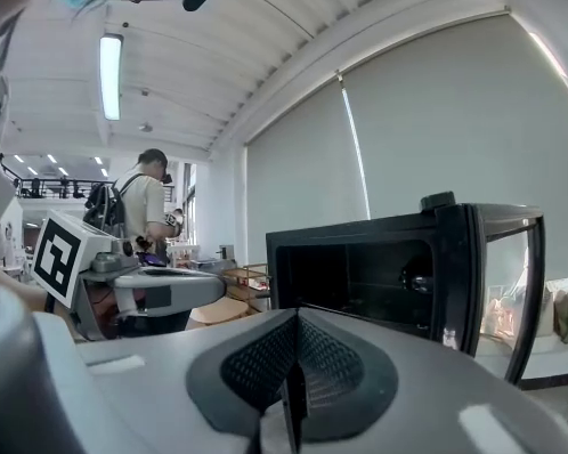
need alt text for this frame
Wrist-camera view of a gripper facing an open black appliance in a bright white workspace.
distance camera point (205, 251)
Around 10.7 ft.
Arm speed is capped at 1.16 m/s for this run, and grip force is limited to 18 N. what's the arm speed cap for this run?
1.16 m/s
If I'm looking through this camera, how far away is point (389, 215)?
Point (389, 215) sits about 3.5 ft away.
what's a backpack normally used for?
Carrying belongings on your back
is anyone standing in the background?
Yes, one person
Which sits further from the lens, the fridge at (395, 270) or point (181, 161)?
Point (181, 161) is farther.
